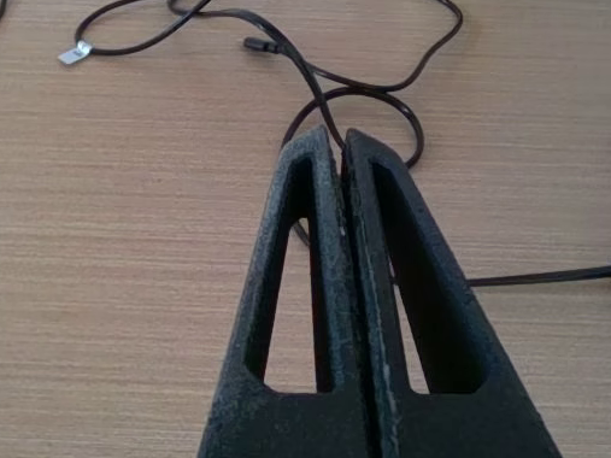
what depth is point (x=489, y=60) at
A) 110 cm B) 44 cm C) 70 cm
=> B) 44 cm
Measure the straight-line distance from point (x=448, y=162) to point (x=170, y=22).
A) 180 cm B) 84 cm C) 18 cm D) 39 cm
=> C) 18 cm
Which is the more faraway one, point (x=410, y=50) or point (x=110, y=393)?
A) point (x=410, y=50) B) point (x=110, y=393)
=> A) point (x=410, y=50)
